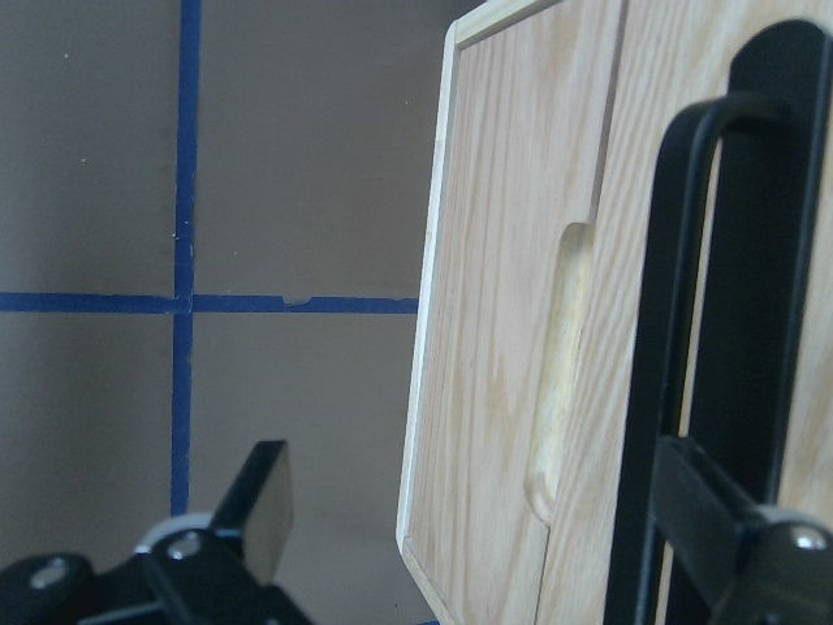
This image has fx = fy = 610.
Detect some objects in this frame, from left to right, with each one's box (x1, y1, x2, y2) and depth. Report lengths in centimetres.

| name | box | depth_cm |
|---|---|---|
| blue tape | [0, 293, 184, 315] | 30.7 |
| blue tape | [171, 0, 202, 514] | 31.1 |
| blue tape | [193, 294, 418, 315] | 33.8 |
| wooden cabinet | [397, 0, 833, 625] | 25.5 |

